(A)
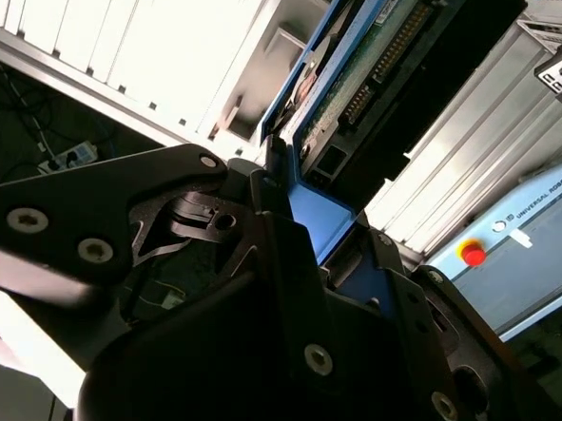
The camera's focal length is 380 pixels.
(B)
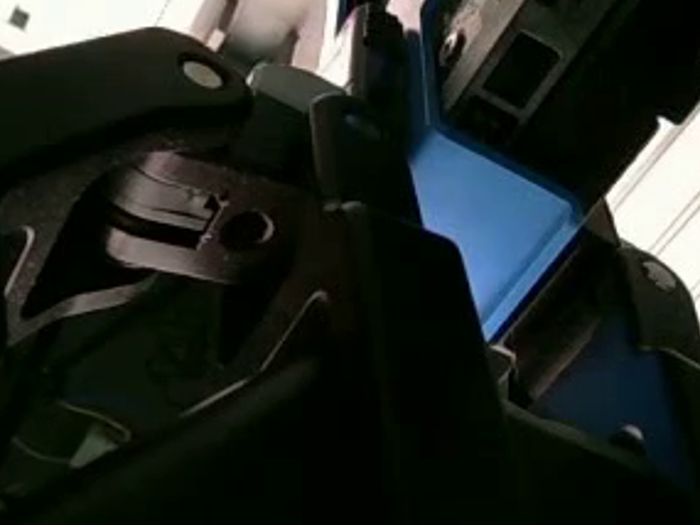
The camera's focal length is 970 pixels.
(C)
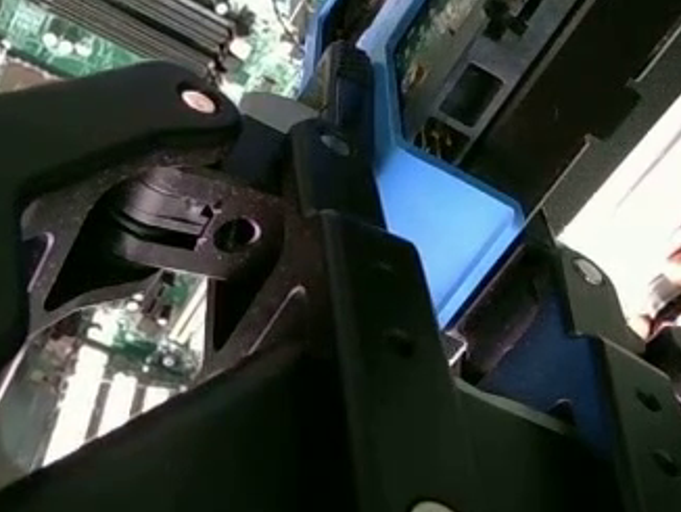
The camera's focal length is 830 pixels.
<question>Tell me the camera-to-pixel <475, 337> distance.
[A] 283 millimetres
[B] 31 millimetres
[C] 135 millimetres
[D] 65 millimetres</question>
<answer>C</answer>
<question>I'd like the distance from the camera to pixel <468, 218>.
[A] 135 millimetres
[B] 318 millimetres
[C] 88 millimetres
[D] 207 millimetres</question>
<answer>A</answer>
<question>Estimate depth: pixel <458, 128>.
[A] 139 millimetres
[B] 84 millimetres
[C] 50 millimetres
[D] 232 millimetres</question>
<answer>A</answer>
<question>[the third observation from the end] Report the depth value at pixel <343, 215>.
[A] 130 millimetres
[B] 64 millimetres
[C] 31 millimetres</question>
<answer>A</answer>
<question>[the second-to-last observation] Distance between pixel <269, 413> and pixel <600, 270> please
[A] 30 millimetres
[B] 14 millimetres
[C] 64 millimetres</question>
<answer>C</answer>
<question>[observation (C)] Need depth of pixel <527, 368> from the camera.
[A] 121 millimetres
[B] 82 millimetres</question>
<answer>A</answer>
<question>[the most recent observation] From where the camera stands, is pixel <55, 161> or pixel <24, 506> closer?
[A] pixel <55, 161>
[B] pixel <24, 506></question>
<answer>B</answer>
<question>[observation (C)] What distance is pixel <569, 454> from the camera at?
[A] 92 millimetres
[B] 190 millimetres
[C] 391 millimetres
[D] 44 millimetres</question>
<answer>A</answer>
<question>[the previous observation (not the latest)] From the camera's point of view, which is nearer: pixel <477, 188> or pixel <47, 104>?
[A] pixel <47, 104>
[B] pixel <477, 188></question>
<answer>A</answer>
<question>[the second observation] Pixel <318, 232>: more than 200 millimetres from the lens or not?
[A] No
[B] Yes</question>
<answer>A</answer>
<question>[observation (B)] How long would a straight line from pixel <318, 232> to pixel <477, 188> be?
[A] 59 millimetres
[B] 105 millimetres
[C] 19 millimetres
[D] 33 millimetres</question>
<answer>D</answer>
